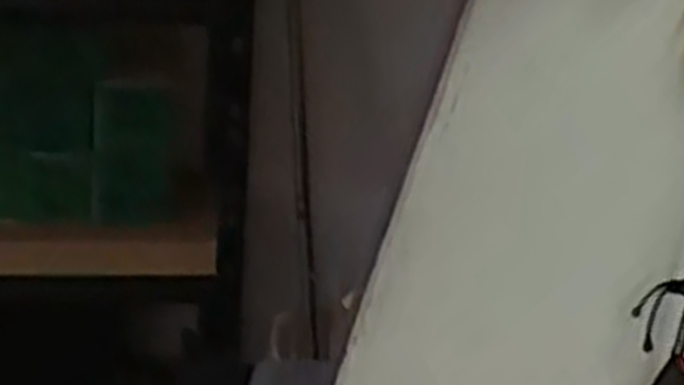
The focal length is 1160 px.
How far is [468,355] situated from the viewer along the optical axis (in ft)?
1.92

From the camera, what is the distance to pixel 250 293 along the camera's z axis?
1.46 metres

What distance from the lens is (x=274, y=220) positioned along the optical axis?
4.649ft

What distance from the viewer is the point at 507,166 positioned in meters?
0.54

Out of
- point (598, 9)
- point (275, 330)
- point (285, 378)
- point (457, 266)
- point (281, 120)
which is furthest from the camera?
point (275, 330)

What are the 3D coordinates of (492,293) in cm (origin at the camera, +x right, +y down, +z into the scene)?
(7.3, 4.9, 56.9)

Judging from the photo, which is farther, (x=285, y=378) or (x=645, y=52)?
(x=285, y=378)

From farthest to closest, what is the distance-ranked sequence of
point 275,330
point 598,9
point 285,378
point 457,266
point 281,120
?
point 275,330
point 281,120
point 285,378
point 457,266
point 598,9

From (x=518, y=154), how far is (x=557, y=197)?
3.3 cm

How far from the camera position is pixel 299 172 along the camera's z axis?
1.41 meters

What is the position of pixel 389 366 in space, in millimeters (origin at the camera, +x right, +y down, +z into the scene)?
(23, 86, 578)

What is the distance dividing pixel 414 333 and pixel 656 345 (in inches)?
4.61

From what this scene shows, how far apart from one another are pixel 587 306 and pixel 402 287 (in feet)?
0.32

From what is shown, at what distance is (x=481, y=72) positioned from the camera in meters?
0.51

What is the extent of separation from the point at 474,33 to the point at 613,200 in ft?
0.39

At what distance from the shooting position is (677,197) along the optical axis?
1.826ft

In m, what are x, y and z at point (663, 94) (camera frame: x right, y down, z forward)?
(0.146, -0.044, 0.532)

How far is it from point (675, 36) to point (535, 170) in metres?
0.09

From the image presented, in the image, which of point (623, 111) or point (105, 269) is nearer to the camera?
point (623, 111)

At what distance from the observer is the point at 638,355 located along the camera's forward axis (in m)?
0.58

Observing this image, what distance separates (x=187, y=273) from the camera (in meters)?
1.36

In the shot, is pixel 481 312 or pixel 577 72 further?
pixel 481 312

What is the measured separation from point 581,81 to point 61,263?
94.2cm
